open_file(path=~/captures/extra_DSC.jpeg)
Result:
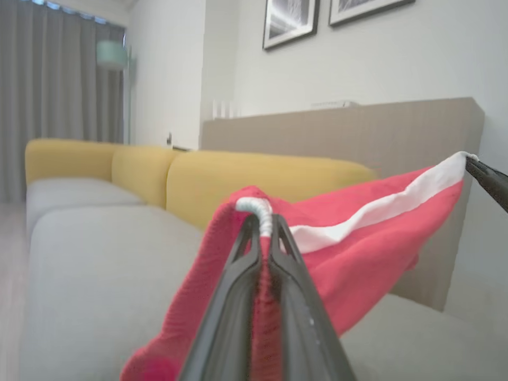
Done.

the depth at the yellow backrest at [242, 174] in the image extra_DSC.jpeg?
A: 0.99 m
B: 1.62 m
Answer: A
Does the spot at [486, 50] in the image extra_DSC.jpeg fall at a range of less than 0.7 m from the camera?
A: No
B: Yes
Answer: A
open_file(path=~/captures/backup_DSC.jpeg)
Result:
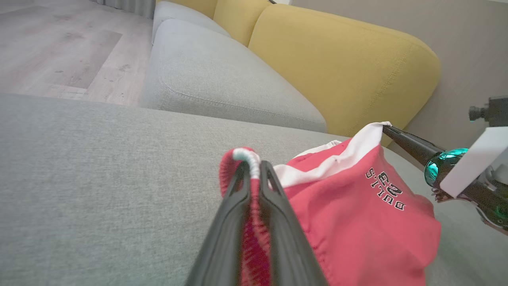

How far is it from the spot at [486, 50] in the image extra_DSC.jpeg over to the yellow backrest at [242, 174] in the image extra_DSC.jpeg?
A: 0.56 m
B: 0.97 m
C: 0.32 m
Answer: B
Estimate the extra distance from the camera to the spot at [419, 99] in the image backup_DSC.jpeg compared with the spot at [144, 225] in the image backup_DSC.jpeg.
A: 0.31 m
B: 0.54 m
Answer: B
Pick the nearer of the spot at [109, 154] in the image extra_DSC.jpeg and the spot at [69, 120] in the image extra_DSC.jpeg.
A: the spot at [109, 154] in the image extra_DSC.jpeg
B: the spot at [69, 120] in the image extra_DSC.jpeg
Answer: A
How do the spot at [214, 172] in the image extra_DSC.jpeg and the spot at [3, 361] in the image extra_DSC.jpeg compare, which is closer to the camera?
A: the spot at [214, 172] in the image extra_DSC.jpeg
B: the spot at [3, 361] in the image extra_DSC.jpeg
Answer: B
